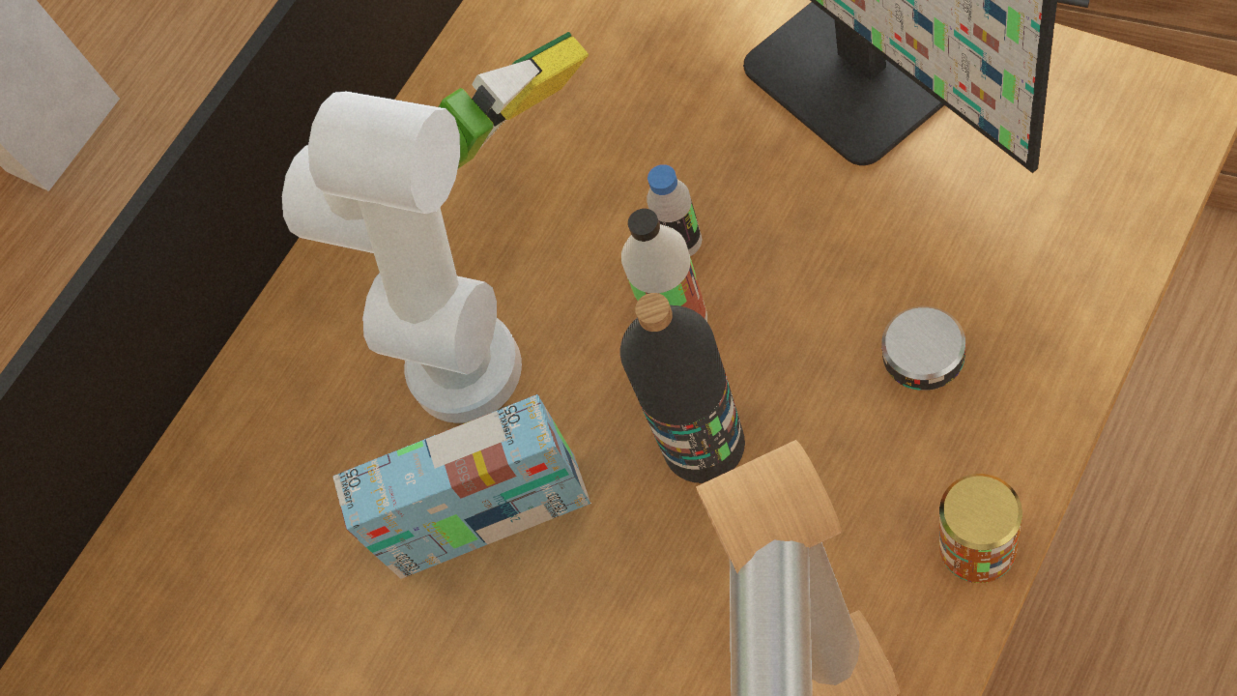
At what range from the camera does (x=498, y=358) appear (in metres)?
1.567

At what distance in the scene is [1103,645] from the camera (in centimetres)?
210.5

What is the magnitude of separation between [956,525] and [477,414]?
0.535 m

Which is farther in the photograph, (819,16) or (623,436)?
(819,16)

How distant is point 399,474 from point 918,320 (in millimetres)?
554

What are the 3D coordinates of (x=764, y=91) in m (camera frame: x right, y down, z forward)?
(0.173, -0.303, 1.693)

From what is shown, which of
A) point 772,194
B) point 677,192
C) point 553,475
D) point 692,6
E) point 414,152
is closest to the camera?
point 414,152

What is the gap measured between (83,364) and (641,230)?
60.3 cm

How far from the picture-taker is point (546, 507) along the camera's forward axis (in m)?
1.478

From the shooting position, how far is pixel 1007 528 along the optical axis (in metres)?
1.298

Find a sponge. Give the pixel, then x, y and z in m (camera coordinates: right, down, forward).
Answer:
(552, 75), at (-0.072, -0.297, 1.561)

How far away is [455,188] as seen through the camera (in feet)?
5.650

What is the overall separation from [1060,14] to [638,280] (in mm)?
1000

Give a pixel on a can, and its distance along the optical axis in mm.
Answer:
(923, 348), 1474 mm

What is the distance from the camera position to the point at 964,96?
1476 mm

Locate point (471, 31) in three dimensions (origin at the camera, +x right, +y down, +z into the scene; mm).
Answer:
(-188, -404, 1826)

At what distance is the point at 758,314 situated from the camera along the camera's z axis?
1.568 metres

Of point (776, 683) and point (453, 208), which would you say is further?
point (453, 208)

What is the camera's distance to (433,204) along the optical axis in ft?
4.348
